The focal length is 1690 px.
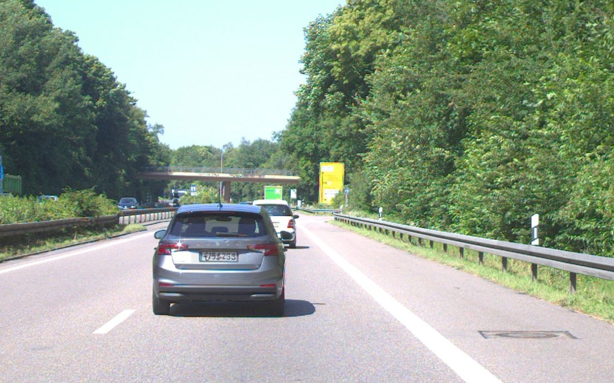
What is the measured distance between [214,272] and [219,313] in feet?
7.82

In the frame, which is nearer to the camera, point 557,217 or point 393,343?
point 393,343

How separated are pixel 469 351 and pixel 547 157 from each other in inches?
872

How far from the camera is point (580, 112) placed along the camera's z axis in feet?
116

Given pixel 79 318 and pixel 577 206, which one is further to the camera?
pixel 577 206

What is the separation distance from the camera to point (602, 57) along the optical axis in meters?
37.8

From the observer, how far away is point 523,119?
134 feet

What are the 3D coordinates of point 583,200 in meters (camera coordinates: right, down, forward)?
(5.44, 0.18, 33.22)

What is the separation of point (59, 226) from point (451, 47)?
1755 centimetres

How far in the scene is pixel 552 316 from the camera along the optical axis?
2214 cm

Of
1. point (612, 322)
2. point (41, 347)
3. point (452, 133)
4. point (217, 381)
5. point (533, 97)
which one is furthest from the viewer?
point (452, 133)

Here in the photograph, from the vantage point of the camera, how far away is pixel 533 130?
133ft

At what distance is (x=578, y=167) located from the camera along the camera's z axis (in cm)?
3354

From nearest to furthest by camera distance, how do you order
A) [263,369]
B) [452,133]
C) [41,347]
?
[263,369]
[41,347]
[452,133]

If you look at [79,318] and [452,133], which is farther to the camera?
[452,133]

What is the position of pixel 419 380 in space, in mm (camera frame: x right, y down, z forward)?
(951, 1594, 14282)

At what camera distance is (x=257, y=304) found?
66.5 feet

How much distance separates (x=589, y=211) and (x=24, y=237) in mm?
19598

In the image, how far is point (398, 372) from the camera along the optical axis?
14.9m

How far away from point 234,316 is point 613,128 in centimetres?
1501

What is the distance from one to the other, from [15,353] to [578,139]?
20967mm

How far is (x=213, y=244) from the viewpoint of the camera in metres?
20.2

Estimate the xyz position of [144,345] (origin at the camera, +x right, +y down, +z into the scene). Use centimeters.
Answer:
(-166, 157, 1719)
